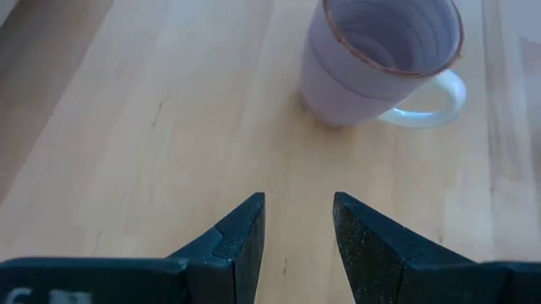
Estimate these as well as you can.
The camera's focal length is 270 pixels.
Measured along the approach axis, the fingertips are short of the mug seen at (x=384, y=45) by 0.13 m.
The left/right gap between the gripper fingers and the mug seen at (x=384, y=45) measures 0.07 m to the right.
